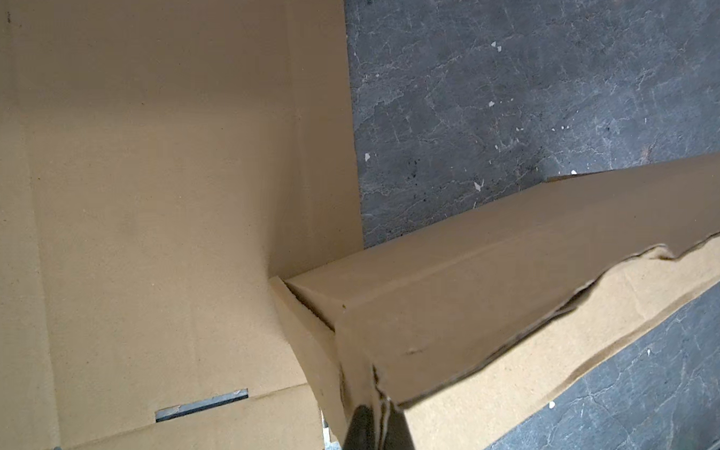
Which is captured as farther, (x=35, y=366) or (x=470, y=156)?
(x=470, y=156)

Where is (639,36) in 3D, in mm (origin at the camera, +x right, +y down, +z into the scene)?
(331, -208, 405)

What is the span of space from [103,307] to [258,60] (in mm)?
186

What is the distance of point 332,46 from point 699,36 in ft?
1.661

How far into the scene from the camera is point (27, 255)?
0.736 feet

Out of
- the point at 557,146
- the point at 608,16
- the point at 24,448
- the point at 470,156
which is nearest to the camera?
the point at 24,448

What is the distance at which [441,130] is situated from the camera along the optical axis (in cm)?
31.6

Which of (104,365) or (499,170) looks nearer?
(104,365)

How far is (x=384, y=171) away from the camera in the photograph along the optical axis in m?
0.298

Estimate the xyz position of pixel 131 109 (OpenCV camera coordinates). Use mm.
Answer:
(-147, -70, 241)

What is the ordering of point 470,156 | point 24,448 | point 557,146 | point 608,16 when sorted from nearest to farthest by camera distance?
point 24,448
point 470,156
point 557,146
point 608,16

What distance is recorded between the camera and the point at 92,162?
0.768 feet

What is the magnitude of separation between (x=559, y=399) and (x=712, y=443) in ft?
0.962

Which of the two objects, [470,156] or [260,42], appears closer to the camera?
[260,42]

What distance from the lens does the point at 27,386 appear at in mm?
224

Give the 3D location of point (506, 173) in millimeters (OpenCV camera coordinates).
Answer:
(143, -46, 340)

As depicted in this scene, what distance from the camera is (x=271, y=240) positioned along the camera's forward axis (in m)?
0.269

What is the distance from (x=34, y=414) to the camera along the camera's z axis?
0.225m

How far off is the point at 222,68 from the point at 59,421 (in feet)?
0.765

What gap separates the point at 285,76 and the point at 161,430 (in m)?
0.244

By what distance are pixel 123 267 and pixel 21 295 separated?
5.2 cm

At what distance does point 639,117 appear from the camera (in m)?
0.404

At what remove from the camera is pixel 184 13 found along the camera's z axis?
0.821ft
